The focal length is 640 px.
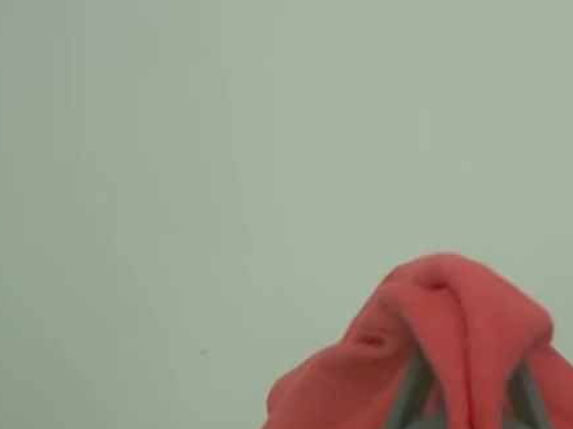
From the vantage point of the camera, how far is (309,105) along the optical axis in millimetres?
510

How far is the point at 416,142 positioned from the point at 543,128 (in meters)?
0.11

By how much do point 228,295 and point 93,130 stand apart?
15.4 centimetres

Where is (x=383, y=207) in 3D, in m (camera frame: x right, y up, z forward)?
(0.081, 0.007, 0.529)

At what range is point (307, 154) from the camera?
1.700ft

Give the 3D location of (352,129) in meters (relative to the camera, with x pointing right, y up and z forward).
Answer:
(0.054, 0.067, 0.514)

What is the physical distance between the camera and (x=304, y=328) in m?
0.55

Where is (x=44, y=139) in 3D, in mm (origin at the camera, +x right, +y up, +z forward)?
(-162, 50, 513)

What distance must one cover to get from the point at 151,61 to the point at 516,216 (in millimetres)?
306

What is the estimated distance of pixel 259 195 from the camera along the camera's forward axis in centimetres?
52.5

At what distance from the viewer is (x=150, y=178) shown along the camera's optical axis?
20.52 inches

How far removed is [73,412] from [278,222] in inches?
9.16

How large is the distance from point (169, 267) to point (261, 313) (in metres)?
0.08

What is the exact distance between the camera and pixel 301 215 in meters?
0.53

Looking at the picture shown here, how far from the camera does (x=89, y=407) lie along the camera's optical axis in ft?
1.85

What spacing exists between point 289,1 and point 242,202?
15.1cm

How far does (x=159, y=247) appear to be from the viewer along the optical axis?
0.53 m

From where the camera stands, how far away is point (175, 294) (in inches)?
21.36
